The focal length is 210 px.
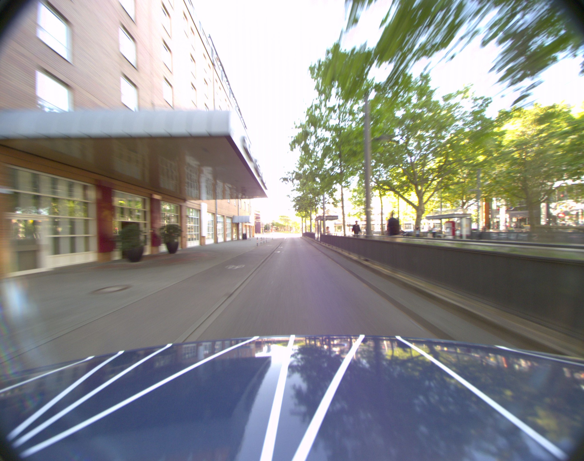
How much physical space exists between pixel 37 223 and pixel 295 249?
46.7ft

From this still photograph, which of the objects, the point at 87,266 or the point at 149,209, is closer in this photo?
the point at 87,266

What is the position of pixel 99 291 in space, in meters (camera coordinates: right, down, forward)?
(-5.55, 1.69, 5.89)

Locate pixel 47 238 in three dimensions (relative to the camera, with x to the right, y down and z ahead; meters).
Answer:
(-9.45, 0.23, 7.90)

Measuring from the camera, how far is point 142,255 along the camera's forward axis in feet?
33.5

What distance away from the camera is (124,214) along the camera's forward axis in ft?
38.3

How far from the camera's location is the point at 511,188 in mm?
28868

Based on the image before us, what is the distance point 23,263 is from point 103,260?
2616 millimetres

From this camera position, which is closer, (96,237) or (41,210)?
(41,210)

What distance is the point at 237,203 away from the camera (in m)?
36.1

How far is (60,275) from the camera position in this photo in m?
7.98

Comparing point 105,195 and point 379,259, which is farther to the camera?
point 105,195

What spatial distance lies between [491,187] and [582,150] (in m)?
8.99

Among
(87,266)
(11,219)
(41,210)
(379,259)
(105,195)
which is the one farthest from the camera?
(105,195)

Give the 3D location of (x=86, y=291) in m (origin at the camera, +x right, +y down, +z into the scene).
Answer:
(-5.94, 1.67, 5.89)

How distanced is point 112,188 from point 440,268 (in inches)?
554

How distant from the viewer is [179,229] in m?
14.2

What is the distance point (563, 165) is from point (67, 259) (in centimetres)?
4539

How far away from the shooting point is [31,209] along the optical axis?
776 cm

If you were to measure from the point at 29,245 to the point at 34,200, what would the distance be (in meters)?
1.72

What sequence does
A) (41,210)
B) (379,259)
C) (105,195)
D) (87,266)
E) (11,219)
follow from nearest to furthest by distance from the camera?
(379,259) < (11,219) < (41,210) < (87,266) < (105,195)

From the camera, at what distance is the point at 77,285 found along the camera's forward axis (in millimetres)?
6465

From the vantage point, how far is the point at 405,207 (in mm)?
57448
